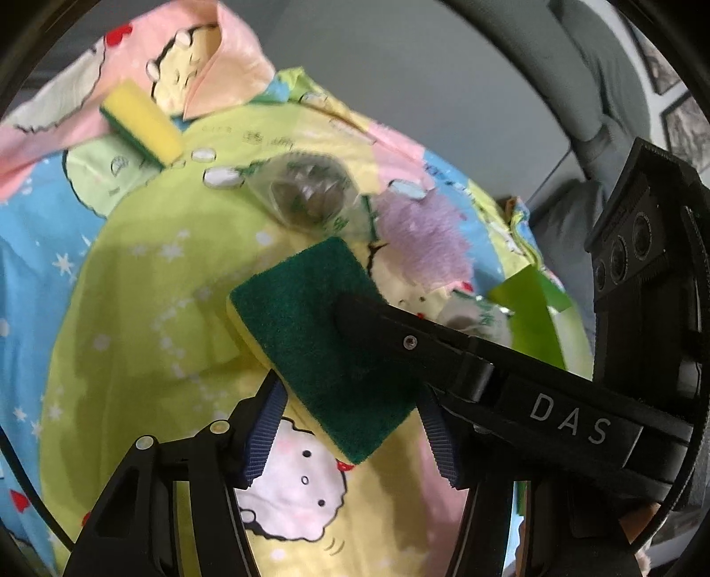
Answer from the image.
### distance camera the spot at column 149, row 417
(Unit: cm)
approximately 10.0 cm

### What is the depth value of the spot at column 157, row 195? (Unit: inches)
approximately 6.2 in

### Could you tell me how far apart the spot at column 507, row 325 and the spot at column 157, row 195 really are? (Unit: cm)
approximately 29.6 cm

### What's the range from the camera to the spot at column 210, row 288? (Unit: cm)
approximately 15.0 cm

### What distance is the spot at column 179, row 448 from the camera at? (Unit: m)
approximately 0.065 m

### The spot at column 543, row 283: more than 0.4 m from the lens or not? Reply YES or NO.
NO

